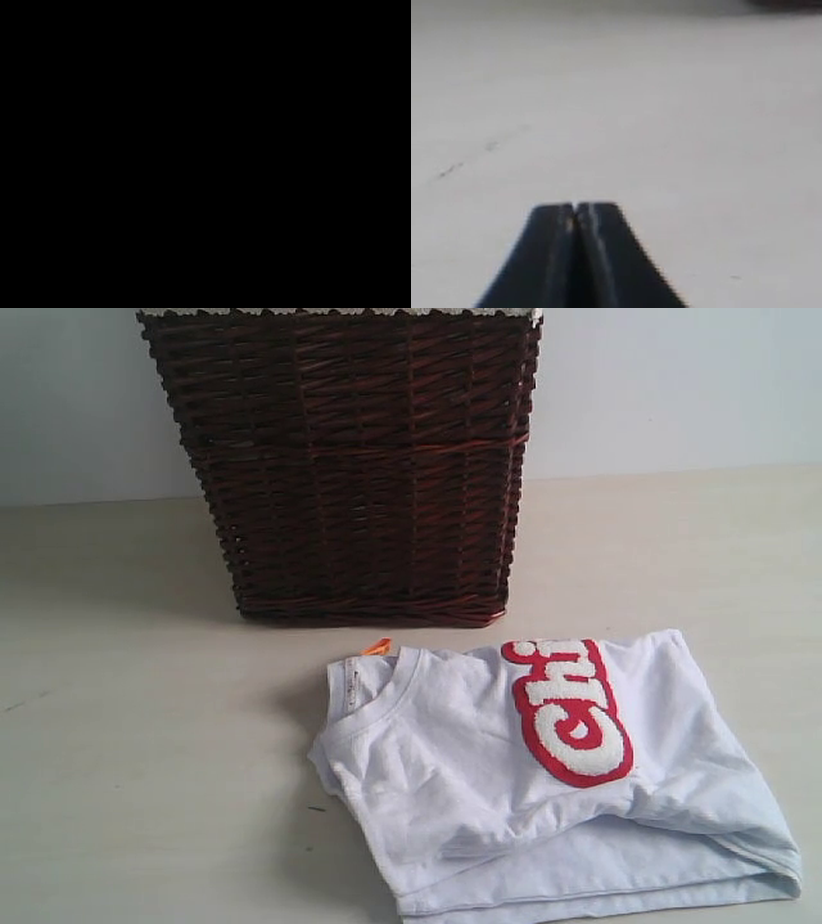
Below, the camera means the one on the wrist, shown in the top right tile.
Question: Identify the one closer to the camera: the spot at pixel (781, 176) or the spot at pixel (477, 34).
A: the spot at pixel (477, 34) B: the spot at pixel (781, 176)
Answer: B: the spot at pixel (781, 176)

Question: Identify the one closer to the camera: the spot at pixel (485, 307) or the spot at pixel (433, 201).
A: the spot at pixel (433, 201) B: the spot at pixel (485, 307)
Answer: B: the spot at pixel (485, 307)

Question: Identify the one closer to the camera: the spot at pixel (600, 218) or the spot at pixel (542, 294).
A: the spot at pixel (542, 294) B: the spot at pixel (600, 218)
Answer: A: the spot at pixel (542, 294)

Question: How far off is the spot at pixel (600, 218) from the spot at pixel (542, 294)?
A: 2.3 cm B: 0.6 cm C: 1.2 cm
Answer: A: 2.3 cm

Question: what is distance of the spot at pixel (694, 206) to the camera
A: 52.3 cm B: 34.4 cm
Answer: B: 34.4 cm

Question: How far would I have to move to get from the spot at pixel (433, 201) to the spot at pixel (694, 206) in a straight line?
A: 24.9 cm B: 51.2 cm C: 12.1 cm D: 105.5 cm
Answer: C: 12.1 cm

